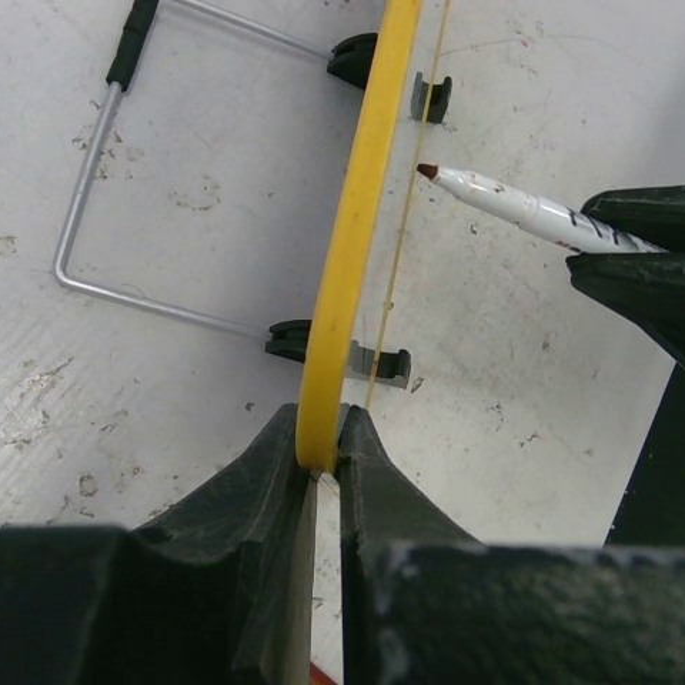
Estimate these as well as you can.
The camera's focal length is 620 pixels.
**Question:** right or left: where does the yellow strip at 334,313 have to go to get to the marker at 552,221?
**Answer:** right

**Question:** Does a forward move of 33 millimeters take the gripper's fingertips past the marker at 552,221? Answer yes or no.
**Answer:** No.

